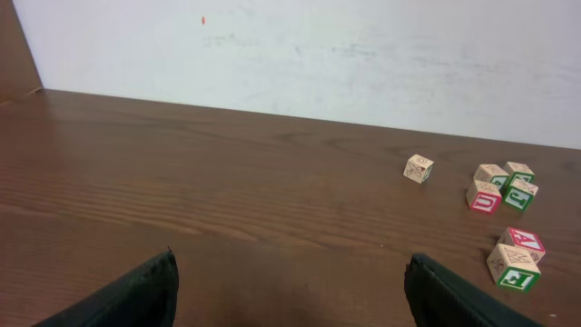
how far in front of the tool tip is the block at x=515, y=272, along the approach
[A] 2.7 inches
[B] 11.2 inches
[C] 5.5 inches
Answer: C
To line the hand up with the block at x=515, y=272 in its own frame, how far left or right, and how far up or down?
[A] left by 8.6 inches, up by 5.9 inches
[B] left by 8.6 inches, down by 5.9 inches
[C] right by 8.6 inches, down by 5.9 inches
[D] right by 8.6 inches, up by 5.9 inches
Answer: C
